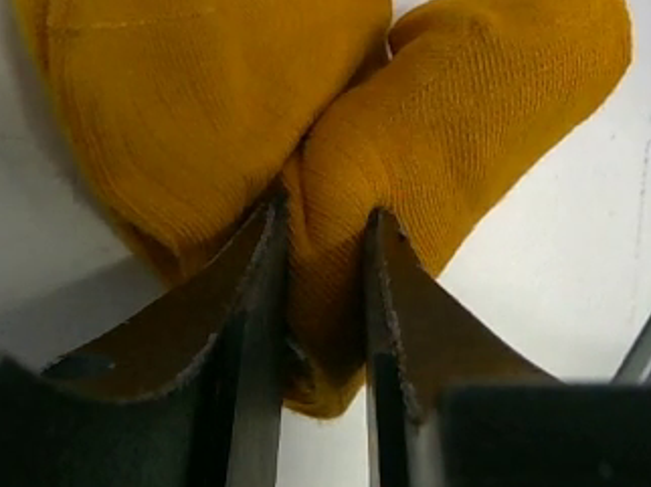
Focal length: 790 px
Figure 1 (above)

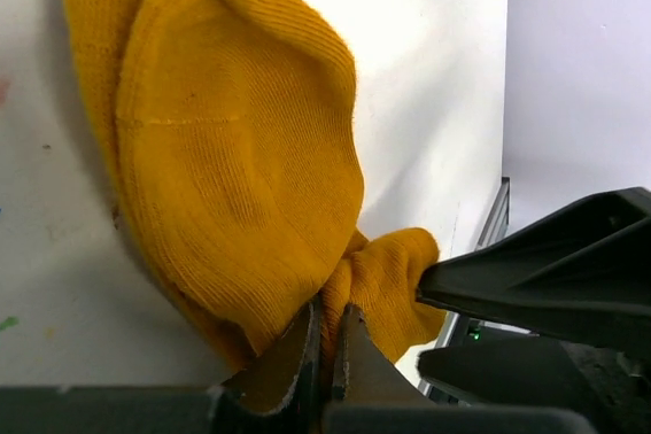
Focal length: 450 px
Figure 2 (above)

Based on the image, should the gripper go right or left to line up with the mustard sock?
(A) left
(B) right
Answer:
(A) left
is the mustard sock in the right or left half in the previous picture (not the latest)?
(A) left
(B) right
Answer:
(B) right
